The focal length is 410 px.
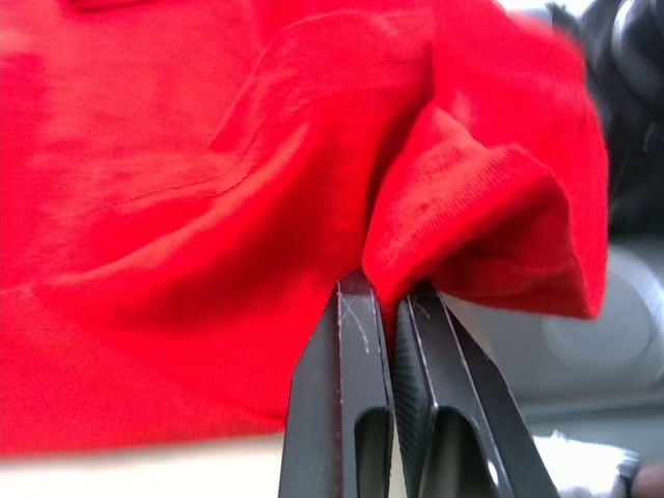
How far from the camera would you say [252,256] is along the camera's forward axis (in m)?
0.096

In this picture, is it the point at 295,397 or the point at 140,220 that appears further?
the point at 140,220

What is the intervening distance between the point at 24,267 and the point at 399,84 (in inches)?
4.23

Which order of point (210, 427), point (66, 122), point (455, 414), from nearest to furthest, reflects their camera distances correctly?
1. point (455, 414)
2. point (210, 427)
3. point (66, 122)

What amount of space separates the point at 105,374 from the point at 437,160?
8.9 cm

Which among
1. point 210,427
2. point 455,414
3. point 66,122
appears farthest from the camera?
point 66,122

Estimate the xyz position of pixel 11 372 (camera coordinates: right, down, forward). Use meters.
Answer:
(-0.075, 0.029, 0.094)

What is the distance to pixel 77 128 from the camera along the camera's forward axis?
12.9 centimetres

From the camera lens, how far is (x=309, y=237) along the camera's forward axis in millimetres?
99

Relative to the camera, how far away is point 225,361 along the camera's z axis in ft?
0.312

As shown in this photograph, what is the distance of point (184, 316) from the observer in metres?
0.098

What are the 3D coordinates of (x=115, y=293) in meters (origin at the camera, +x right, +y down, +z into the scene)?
(-0.052, 0.011, 0.098)

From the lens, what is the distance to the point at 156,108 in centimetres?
13.0

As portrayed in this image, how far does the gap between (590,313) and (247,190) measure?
80 mm

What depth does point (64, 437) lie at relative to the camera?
0.296 ft

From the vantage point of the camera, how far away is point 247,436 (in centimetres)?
8.9

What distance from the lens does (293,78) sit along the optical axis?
102 millimetres

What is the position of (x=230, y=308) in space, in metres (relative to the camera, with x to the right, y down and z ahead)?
(-0.025, 0.015, 0.099)

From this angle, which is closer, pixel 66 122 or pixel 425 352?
pixel 425 352

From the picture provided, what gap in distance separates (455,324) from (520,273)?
0.066 ft

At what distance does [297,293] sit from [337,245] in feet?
0.051

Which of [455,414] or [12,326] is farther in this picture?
[12,326]
